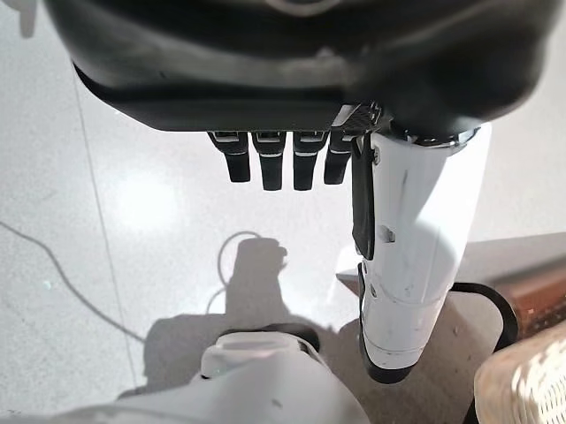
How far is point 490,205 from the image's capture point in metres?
0.63

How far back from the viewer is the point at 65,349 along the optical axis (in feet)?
1.51

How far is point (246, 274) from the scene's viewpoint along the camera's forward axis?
0.53 meters

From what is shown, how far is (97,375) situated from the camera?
0.45 m

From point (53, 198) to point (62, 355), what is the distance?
0.28 m

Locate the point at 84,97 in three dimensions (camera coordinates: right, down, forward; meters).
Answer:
(-0.433, -0.229, 0.603)

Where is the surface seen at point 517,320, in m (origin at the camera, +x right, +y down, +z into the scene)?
(0.170, 0.085, 0.215)

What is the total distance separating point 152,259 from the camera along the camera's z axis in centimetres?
51.7

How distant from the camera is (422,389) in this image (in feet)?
1.62

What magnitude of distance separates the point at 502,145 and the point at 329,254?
49.7 centimetres

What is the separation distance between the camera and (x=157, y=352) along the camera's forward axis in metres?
0.47

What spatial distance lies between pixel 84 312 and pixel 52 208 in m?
0.20

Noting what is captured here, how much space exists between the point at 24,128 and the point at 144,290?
413 millimetres

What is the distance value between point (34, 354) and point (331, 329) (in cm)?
48.3

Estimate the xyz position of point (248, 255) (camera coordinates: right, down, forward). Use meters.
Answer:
(-0.079, 0.092, 0.540)

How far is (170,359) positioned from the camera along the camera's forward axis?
468 mm

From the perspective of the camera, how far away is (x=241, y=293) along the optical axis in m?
0.52

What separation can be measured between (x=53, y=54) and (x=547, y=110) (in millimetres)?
1147
